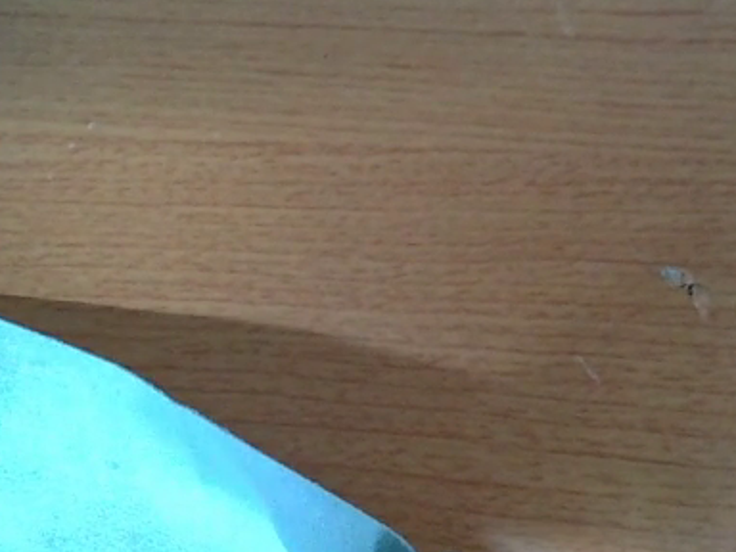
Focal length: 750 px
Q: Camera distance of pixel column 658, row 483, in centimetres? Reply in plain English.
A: In camera coordinates, pixel column 658, row 483 has a depth of 10.3 centimeters.
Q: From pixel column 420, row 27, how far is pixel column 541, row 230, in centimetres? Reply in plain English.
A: Straight-line distance, pixel column 420, row 27 to pixel column 541, row 230: 3.3 centimeters.
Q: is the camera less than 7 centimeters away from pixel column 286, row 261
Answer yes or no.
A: No.
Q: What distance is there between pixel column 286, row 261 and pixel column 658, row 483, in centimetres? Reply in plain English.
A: The straight-line distance between pixel column 286, row 261 and pixel column 658, row 483 is 6.3 centimeters.
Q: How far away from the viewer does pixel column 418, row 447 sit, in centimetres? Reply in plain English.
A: The range from the camera to pixel column 418, row 447 is 11.1 centimeters.
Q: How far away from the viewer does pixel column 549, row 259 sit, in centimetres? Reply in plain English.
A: The distance between the lens and pixel column 549, row 259 is 10.5 centimeters.
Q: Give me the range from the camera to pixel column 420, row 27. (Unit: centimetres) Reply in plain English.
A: From the viewpoint of this photo, pixel column 420, row 27 is 10.7 centimeters away.
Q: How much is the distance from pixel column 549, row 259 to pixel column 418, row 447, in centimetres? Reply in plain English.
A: A string stretched from pixel column 549, row 259 to pixel column 418, row 447 would measure 3.4 centimeters.
